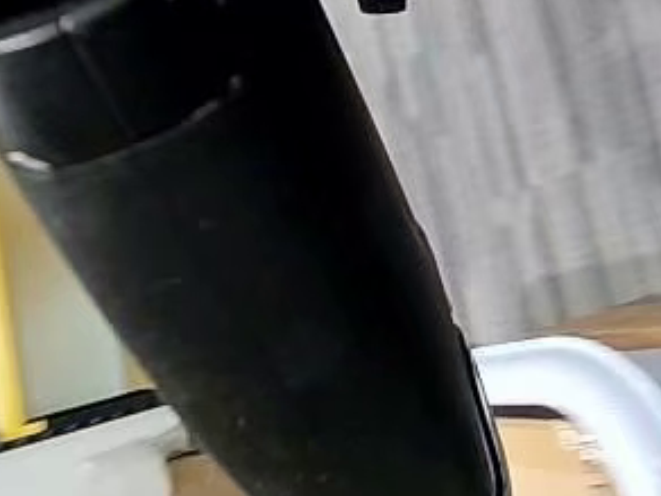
What's the depth to point (456,80)? A rough figure will do. Reply in plain English. Answer: It's about 1.03 m away.
At what distance from the camera does point (594,3) appear? A rough figure will do. Reply in plain English. Answer: Close to 0.78 m.
How far does the camera sit from point (245,250)? A rough figure will do. Reply in plain English. Answer: Around 0.07 m.
Which is the closer of the two, point (254,207) or point (610,19)? Reply in plain English. Answer: Point (254,207), I think.
Does the gap between the lens and point (483,69) exceed 2 m? Answer: no
What's the camera's distance to point (562,173)? A rough figure will do. Reply in plain English. Answer: About 0.86 m from the camera.
